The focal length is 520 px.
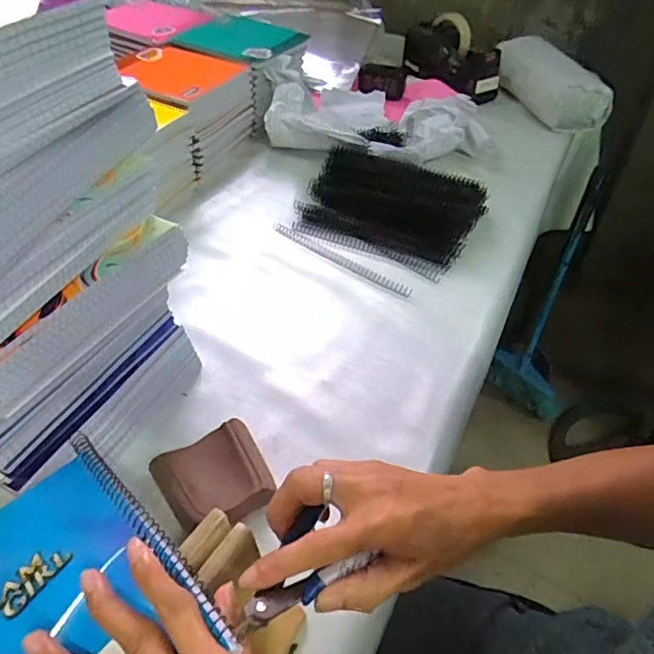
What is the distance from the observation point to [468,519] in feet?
1.010

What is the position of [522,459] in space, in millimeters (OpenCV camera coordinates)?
(575, 389, 1518)

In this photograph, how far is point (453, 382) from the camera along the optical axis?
21.56 inches

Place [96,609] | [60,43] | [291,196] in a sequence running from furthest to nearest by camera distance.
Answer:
1. [291,196]
2. [60,43]
3. [96,609]

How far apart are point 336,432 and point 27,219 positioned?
311 mm

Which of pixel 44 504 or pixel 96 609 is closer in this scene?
pixel 96 609

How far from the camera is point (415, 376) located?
54.6 cm

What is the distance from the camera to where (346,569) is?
0.289 metres

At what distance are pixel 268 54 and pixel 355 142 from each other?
23.3cm

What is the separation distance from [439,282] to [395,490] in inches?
15.27

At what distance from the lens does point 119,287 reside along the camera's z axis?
1.356 ft

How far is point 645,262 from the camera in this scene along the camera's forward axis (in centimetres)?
148.3

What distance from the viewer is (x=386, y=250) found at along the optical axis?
690 millimetres

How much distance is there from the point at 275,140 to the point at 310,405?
497 millimetres

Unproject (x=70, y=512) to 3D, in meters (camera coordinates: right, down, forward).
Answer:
(-0.163, 0.118, 0.332)

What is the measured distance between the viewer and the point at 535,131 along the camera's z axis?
3.104 ft

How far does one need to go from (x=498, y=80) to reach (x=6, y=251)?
957mm

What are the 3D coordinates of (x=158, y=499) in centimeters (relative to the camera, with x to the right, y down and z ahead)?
(-14.6, 14.9, 44.8)

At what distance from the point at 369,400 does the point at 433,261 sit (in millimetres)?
243

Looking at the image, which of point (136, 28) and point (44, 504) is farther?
point (136, 28)

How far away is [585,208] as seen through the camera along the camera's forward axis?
49.56 inches

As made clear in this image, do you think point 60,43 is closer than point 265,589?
No

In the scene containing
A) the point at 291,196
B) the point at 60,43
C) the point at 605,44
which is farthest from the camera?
the point at 605,44
